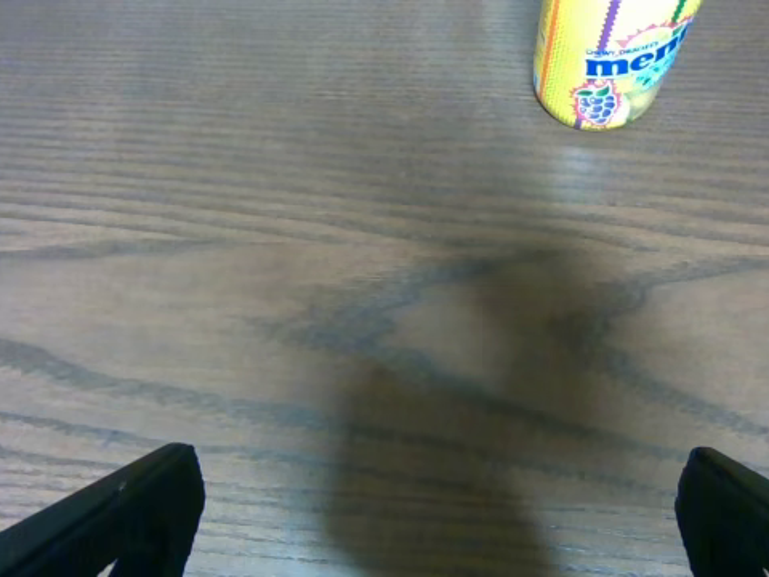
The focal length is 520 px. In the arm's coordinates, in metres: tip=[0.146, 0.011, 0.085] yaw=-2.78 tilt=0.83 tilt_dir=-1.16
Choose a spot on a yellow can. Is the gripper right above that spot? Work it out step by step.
Yellow can: at (611, 40)
Where the gripper would land: (445, 480)
Offset right in the picture ≈ 0.061 m
Offset up in the picture ≈ 0.148 m
Picture right, in the arm's axes = (cos(yaw), sin(yaw)) = (cos(-2.78), sin(-2.78)) = (-0.935, -0.354)
Picture up, in the arm's axes = (-sin(yaw), cos(yaw)) = (0.354, -0.935)
Move = offset right * picture right + offset up * picture up = 0.061 * (-0.935, -0.354) + 0.148 * (0.354, -0.935) = (-0.005, -0.160) m
Goal = tip + move = (0.146, 0.011) + (-0.005, -0.160) = (0.141, -0.149) m
Distance to move = sqrt((-0.005)^2 + (-0.160)^2) = 0.160 m
Lined up (within 0.02 m)? 0.160 >= 0.02, so no
